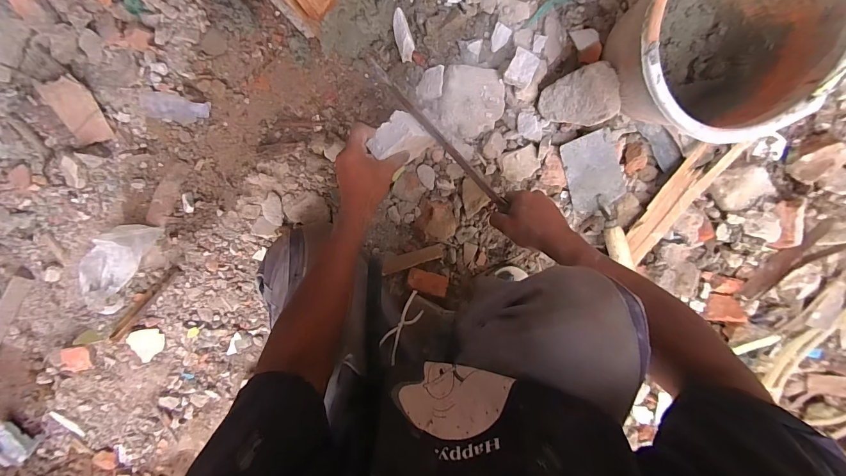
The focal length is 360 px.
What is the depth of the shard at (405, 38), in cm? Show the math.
Opposite edges: (394, 9), (411, 61)
True span ≈ 8.7 cm
Span in the image = sqrt((411 - 394)^2 + (61 - 9)^2) = 55 px
Depth = focal length * true span / span in the image = 360 * 8.7 / 55 = 56.9 cm
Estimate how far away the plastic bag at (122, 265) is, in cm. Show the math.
Opposite edges: (136, 224), (88, 309)
True span ≈ 18.4 cm
Span in the image = sqrt((136 - 88)^2 + (309 - 224)^2) = 98 px
Depth = focal length * true span / span in the image = 360 * 18.4 / 98 = 67.6 cm
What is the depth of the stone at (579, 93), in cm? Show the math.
Opposite edges: (538, 100), (620, 100)
True span ≈ 13.0 cm
Span in the image = 620 - 538 = 82 px
Depth = focal length * true span / span in the image = 360 * 13.0 / 82 = 57.1 cm
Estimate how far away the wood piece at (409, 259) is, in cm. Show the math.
Opposite edges: (382, 268), (443, 248)
True span ≈ 12.3 cm
Span in the image = sqrt((443 - 382)^2 + (268 - 248)^2) = 64 px
Depth = focal length * true span / span in the image = 360 * 12.3 / 64 = 69.2 cm
